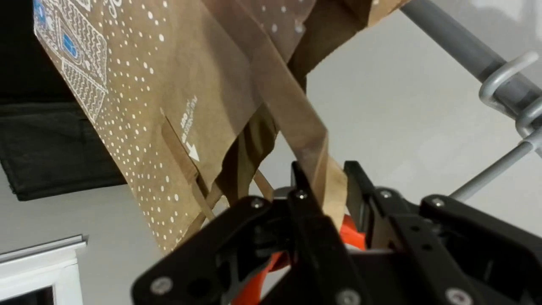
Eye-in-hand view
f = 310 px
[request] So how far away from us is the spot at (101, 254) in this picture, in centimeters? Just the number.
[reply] 123.8
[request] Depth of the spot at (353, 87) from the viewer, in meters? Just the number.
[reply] 0.655
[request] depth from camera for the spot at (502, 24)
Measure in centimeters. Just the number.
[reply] 42.5
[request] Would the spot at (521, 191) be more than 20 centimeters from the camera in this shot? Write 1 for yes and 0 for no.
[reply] 1
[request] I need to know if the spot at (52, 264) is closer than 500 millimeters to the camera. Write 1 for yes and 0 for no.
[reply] 0
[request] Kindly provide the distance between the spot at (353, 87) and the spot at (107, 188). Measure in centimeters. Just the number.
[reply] 116.4
